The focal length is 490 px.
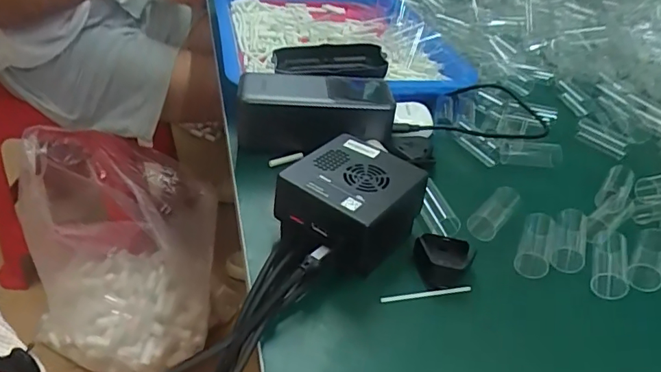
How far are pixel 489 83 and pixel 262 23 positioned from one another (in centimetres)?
27.9

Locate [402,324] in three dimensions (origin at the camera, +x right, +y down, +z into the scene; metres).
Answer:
(0.043, 0.084, 0.294)

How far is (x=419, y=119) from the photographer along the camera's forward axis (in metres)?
0.435

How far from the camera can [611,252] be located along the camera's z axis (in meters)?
0.356

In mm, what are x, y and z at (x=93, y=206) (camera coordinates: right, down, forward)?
(-454, 39, 936)

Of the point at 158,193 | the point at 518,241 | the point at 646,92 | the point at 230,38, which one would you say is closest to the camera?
the point at 518,241

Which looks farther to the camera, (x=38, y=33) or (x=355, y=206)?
(x=38, y=33)

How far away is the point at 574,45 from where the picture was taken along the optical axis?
66.0cm

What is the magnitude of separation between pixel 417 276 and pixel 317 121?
160mm

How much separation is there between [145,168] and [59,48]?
253 millimetres

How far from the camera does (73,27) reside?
0.804m

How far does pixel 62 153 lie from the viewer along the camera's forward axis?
84.0 centimetres

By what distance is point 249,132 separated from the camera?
0.400 m

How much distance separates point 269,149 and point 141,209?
0.613 meters

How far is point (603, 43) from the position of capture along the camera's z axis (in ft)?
2.153

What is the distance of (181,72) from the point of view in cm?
90.8

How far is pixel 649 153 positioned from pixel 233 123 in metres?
0.411

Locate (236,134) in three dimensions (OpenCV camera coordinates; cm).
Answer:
(-8.0, -4.3, 41.4)

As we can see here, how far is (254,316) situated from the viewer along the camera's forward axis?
27.1 centimetres

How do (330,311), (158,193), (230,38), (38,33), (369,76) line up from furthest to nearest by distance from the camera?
(158,193)
(38,33)
(230,38)
(369,76)
(330,311)

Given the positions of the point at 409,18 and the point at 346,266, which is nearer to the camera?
the point at 346,266

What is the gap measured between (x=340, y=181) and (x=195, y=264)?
0.812 metres
